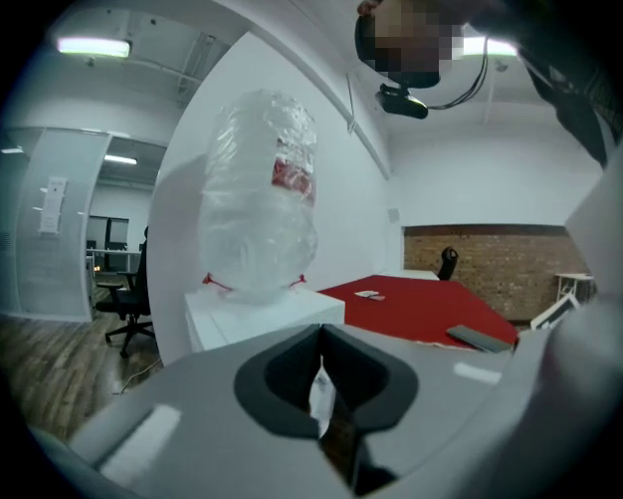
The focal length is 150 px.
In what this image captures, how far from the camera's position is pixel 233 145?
0.713 feet

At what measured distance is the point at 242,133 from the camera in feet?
0.708

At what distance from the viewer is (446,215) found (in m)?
1.691

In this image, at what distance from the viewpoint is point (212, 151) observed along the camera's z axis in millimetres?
234

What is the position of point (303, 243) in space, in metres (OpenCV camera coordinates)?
(-0.016, -0.011, 0.285)

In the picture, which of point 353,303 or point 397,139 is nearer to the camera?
point 353,303

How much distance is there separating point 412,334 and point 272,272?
14.75 inches

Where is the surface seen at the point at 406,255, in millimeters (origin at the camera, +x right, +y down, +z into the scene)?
(1563, 98, 2217)

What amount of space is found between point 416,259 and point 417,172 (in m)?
1.382

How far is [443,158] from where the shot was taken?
1.622 meters

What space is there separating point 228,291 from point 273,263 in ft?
0.313

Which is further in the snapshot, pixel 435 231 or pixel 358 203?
pixel 435 231

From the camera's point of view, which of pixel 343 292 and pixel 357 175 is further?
pixel 357 175

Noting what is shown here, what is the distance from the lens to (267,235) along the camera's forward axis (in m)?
0.233

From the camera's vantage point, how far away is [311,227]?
302 millimetres

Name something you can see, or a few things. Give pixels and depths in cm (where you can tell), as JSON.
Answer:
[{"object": "bottle", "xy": [260, 204], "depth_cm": 22.4}, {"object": "office chair", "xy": [125, 304]}]

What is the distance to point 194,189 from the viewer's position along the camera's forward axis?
342mm

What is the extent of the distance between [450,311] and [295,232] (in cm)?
60.1
